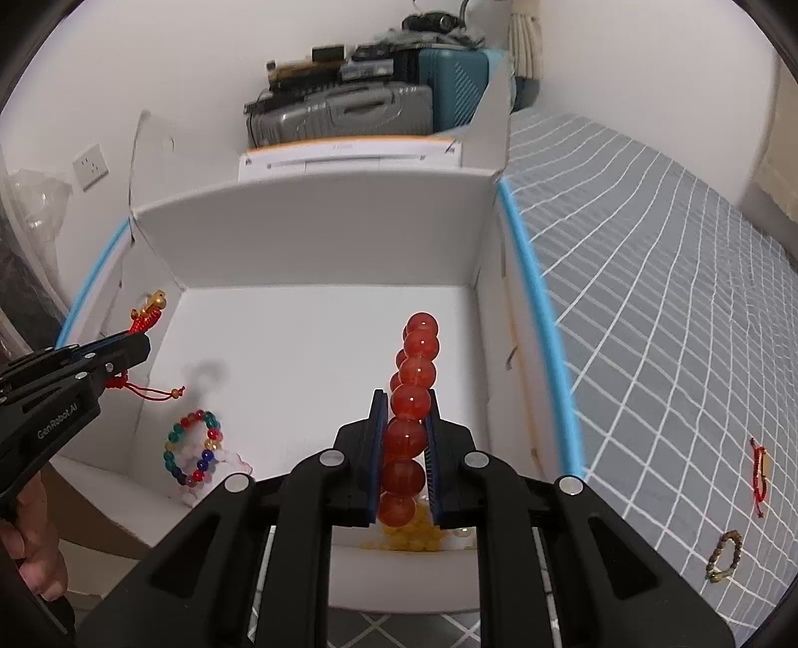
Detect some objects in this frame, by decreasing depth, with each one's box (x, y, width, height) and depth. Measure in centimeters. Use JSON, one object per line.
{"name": "teal suitcase", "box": [418, 48, 71, 84], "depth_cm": 64.5}
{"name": "gray suitcase", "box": [250, 82, 183, 65], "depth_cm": 60.8}
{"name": "white cardboard box", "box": [53, 69, 528, 543], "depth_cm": 28.1}
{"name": "multicolored bead bracelet", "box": [163, 410, 59, 78], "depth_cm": 19.0}

